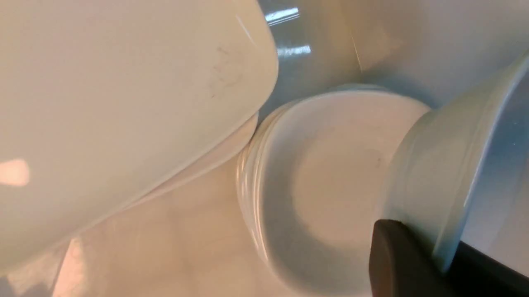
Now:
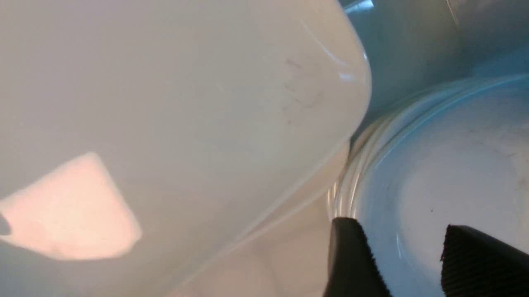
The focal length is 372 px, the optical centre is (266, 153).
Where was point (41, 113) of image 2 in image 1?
out of view
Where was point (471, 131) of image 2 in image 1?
[346, 118]
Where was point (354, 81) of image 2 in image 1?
[268, 72]
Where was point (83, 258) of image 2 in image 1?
[9, 188]
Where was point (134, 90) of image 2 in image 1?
[85, 47]
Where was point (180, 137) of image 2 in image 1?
[118, 94]
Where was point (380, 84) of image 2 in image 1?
[292, 87]
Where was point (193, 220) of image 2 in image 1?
[118, 167]
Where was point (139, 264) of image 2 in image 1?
[62, 199]
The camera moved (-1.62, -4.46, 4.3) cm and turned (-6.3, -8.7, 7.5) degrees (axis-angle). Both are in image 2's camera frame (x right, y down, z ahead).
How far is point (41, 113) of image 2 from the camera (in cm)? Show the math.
Same point in image 1: out of view, so can't triangulate
Estimated depth ~ 19.0 cm
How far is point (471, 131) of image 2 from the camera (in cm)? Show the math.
Same point in image 1: (346, 118)
Lens distortion: small
With the camera's turn undone = (346, 118) rotated by (6.3, 8.7, -7.5) degrees = (401, 59)
Parallax in y = 59 - 131 = -72 px
Pixels from centre = 59 - 153 = -94 px
Depth = (focal length * move down - pixels from centre * move ahead) / parallax = (372 * (-4.46) - (-94) * 4.3) / (-72) = (-1659.12 - (-404.2)) / (-72) = -1254.92 / (-72) = 17.4 cm
